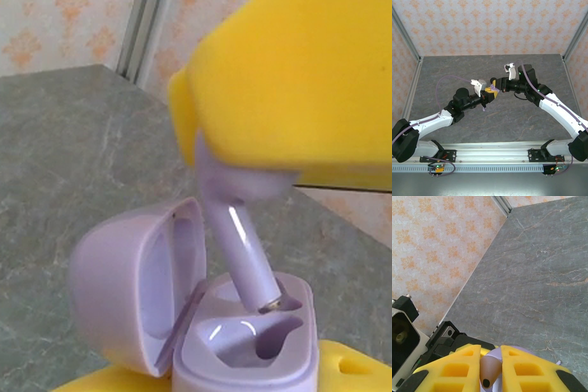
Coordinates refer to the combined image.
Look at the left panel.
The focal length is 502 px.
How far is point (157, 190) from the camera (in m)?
0.564
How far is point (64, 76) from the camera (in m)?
0.714
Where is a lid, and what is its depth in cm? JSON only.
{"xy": [128, 285], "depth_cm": 6.3}
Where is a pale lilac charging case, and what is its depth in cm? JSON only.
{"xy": [246, 390], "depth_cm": 6.0}
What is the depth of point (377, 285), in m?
0.570
